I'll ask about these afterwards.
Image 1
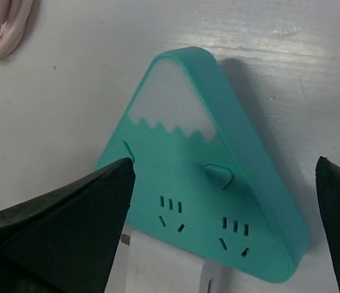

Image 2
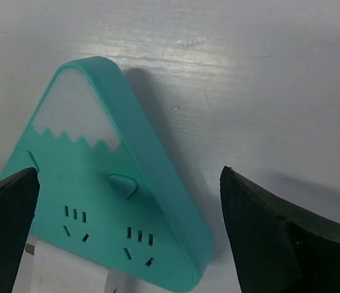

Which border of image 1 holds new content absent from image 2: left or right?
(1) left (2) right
(1) left
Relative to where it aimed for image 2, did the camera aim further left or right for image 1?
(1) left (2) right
(1) left
